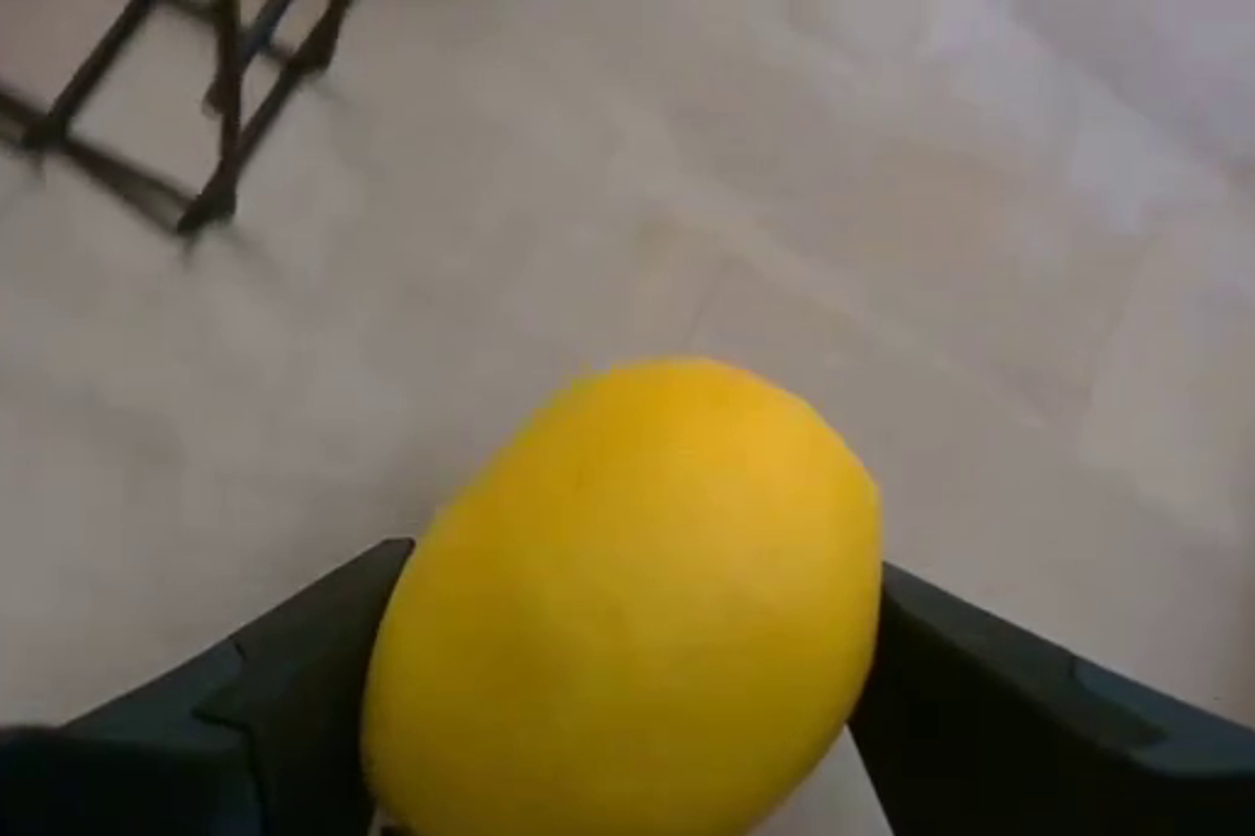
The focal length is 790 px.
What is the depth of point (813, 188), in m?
0.139
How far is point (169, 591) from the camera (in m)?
0.110
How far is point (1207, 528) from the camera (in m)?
0.142
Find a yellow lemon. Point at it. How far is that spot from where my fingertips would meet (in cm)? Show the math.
Where the fingertips would meet: pixel (634, 578), depth ≈ 10.9 cm
Yellow lemon: pixel (626, 645), depth ≈ 6.8 cm
Forward = object depth − fingertip depth = 6.8 − 10.9 = -4.1 cm
Right of the fingertips ≈ -0.5 cm
Down from the fingertips ≈ -0.1 cm
Total distance = √(forward² + right² + down²) = √((-4.1)² + (-0.5)² + (-0.1)²) = 4.1 cm
